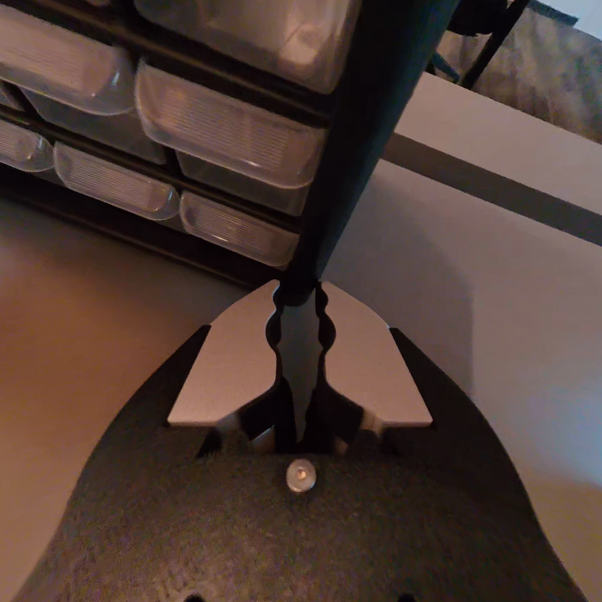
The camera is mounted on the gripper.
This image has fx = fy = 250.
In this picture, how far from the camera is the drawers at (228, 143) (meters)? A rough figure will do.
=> About 0.08 meters from the camera.
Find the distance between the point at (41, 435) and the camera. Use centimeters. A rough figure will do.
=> Looks like 12 centimeters.
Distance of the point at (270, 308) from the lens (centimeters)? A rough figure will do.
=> Looks like 10 centimeters.
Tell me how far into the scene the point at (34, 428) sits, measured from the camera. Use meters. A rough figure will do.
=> Around 0.12 meters.
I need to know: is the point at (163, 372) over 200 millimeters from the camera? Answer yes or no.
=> no
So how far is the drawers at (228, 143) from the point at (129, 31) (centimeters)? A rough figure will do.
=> They're about 3 centimeters apart.
